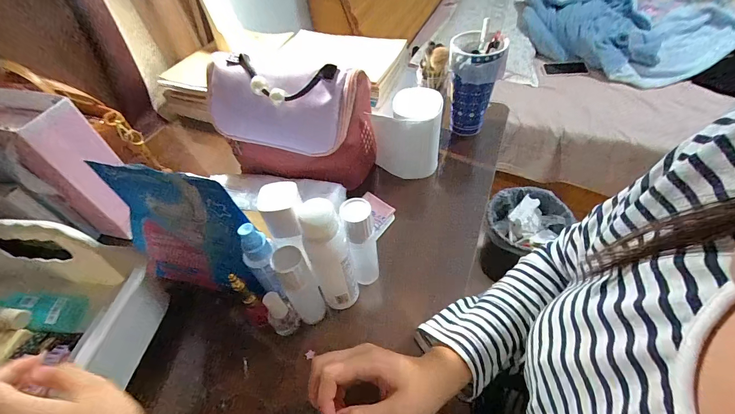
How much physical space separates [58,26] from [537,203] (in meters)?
1.260

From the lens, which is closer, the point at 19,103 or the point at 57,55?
the point at 19,103

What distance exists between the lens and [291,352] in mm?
504

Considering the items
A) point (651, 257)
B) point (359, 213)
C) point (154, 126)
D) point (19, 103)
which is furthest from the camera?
point (154, 126)

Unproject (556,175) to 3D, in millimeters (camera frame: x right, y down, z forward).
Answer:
(718, -121, 1229)

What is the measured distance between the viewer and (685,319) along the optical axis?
0.581 ft

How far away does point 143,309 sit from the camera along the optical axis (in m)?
0.388

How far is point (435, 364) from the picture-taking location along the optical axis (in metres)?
0.311

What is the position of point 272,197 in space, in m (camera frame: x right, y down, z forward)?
(-0.097, -0.010, 0.331)

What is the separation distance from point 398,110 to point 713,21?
1654mm

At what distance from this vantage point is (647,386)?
0.183 m

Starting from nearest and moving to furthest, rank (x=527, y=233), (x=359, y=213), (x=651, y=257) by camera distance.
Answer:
(x=651, y=257)
(x=359, y=213)
(x=527, y=233)

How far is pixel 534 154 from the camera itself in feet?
3.866

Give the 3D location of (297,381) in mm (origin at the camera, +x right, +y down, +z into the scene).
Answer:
(-106, 267, 493)

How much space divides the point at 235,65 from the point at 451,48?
333 millimetres

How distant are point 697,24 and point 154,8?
74.22 inches

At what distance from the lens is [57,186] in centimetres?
43.1

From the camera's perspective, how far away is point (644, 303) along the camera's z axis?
0.203m

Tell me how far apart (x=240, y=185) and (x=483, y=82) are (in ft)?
1.402

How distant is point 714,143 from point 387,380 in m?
0.289

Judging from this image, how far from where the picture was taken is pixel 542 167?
1210 millimetres

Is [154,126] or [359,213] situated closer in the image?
[359,213]

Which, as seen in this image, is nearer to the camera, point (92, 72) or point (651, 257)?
point (651, 257)
